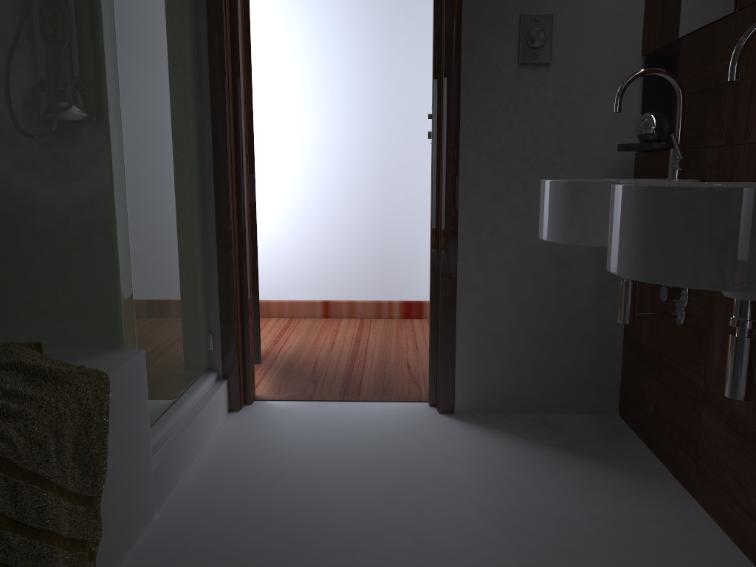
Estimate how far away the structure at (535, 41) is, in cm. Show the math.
Edge pixels: (536, 13), (534, 63)
Real span ~ 16.9 cm
Span in the image = sqrt((536 - 534)**2 + (63 - 13)**2) = 50 px
Focal length ~ 650 px
Distance from the camera = focal length * real span / span in the image = 650 * 16.9 / 50 = 219.7 cm
